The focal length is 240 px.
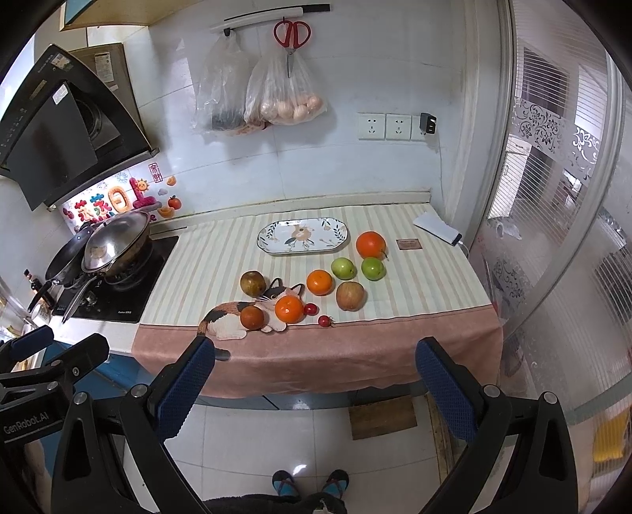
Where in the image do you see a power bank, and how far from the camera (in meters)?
[437,228], 0.734 meters

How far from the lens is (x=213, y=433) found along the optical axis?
100.4 centimetres

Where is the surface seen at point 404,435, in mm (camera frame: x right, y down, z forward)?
(447, 818, 935)

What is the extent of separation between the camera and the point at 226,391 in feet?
1.995

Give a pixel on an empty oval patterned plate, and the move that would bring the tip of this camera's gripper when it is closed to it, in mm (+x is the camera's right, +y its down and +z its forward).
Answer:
(273,245), offset (-126, -108, 619)

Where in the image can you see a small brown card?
(409,244)

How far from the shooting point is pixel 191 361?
0.088m

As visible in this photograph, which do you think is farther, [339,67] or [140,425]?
[339,67]

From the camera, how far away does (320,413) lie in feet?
3.506

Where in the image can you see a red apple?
[350, 295]

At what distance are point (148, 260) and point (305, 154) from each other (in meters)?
0.662

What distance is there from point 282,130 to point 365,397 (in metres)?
1.025

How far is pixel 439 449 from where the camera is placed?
33.24 inches

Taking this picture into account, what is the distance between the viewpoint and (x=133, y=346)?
529mm

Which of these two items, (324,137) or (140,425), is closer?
(140,425)

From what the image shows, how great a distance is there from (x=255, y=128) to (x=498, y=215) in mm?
805

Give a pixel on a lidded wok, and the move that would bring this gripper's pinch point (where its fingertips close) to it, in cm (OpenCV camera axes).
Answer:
(117, 241), offset (-62.9, -12.4, 46.3)

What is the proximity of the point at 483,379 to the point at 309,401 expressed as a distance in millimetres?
678

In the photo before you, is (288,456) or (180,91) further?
(288,456)

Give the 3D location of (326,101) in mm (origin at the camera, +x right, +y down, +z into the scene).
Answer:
(39, -501, 611)

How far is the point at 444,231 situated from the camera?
2.372 ft

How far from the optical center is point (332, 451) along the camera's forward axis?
932 mm
